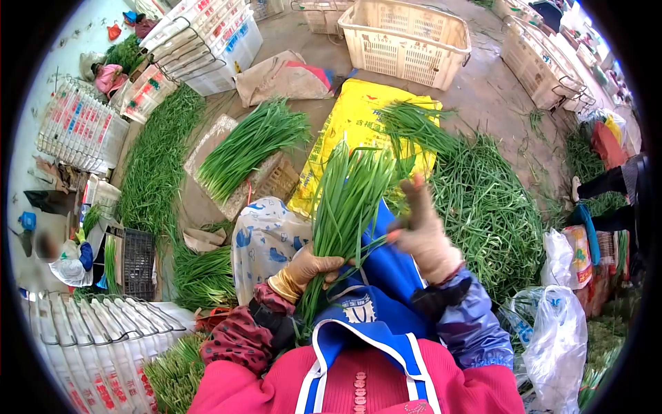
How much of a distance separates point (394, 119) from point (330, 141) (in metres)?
0.34

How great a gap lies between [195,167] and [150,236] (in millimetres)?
742

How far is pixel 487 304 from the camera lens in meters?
0.25

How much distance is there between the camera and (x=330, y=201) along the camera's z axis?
1.230 feet

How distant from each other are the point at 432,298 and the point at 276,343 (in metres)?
0.27

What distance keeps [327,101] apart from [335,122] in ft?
0.59

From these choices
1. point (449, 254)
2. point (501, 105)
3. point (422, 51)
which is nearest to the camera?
point (449, 254)

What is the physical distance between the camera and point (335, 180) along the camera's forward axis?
38.7 centimetres

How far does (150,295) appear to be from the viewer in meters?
0.97

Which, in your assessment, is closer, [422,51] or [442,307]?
[442,307]

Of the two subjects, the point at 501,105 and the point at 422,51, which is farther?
the point at 501,105

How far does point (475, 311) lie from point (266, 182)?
0.72 m

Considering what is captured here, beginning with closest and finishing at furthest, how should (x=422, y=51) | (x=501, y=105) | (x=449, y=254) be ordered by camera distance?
(x=449, y=254)
(x=422, y=51)
(x=501, y=105)

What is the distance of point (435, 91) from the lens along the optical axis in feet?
3.21

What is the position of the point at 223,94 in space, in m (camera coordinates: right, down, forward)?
(-0.744, -0.822, 1.184)

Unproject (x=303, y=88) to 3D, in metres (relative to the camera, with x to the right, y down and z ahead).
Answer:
(-0.147, -0.695, 1.035)

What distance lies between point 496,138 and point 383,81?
2.422 feet

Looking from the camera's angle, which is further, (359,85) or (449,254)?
(359,85)

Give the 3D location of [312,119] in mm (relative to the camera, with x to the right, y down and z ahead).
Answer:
(-93, -504, 1078)

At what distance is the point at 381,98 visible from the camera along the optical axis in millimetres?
979

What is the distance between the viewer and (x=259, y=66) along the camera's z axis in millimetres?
1066

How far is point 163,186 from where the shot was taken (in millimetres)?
1064

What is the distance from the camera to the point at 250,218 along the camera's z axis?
18.93 inches
